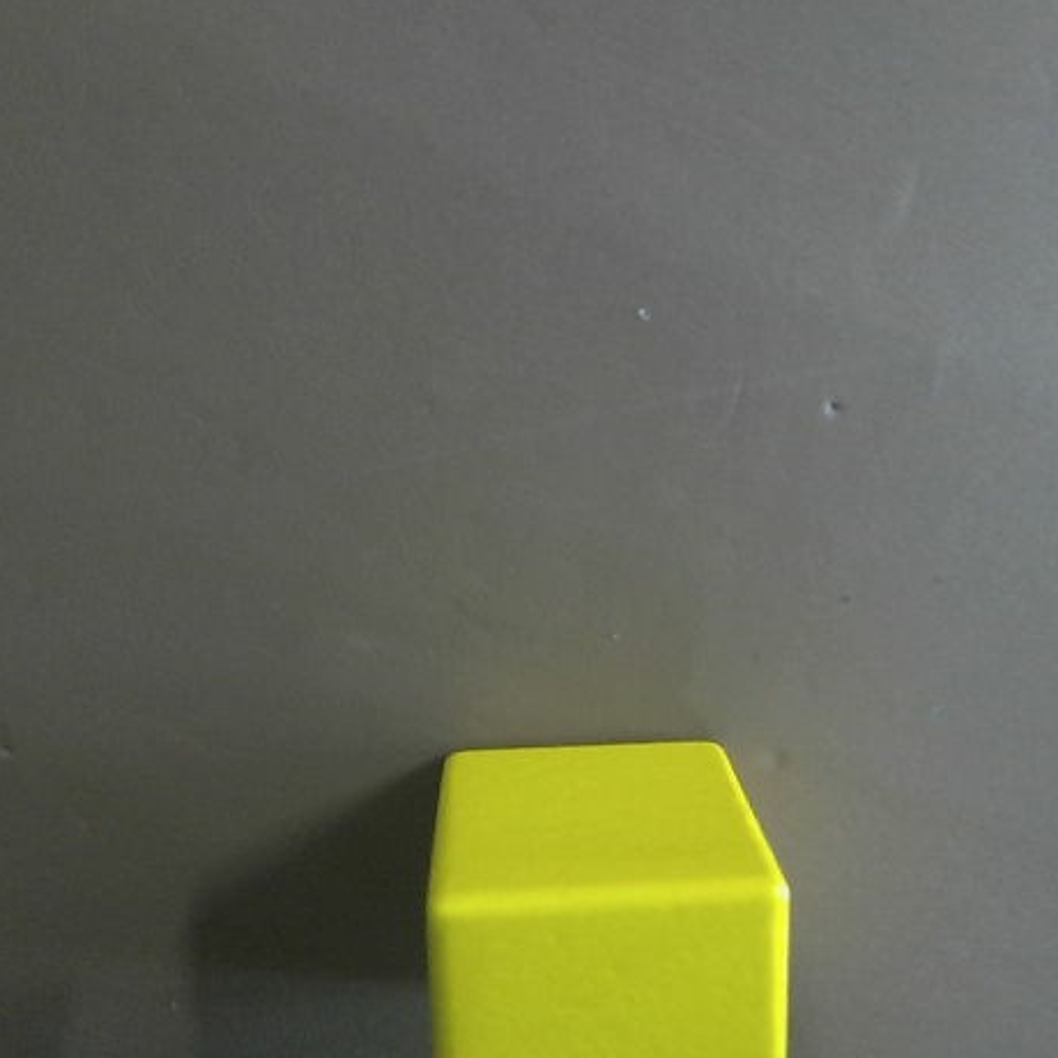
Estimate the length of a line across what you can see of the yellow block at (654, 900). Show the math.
Physical size ≈ 4.9 cm
Edge pixels: (428, 900), (787, 900)
Size in pixels = 787 − 428 = 359 px
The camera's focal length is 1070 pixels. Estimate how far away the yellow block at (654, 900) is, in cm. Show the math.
Depth = focal length × physical size ÷ size in pixels = 1070 × 4.9 ÷ 359 = 14.6 cm
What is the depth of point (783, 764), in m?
0.195
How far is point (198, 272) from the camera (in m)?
0.170
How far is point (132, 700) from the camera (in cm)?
18.3
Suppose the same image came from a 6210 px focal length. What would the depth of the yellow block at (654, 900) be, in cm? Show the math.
Depth = focal length × physical size ÷ size in pixels = 6210 × 4.9 ÷ 359 = 84.8 cm
